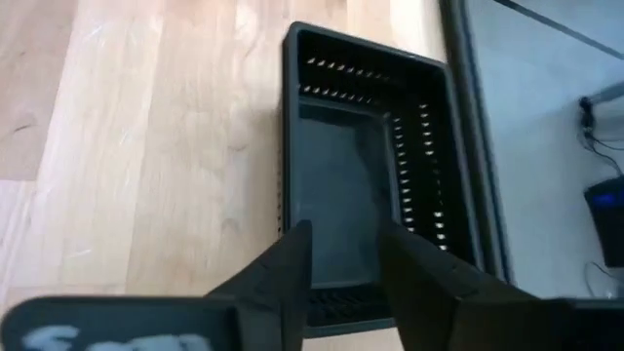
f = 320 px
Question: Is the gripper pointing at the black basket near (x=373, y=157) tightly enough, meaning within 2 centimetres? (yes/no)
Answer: No.

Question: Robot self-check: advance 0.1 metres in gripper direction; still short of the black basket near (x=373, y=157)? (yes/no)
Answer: Yes.

